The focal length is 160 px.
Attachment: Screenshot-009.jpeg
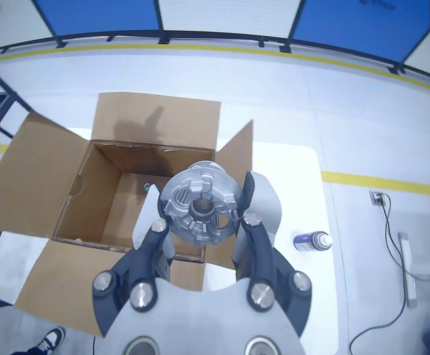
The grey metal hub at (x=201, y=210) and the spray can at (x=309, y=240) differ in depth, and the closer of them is the grey metal hub.
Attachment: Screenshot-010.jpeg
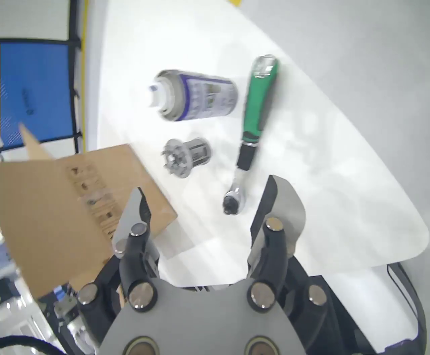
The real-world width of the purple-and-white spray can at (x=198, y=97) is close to 4.4 centimeters.
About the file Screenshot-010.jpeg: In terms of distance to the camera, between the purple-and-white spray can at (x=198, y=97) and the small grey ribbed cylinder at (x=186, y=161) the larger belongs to the small grey ribbed cylinder.
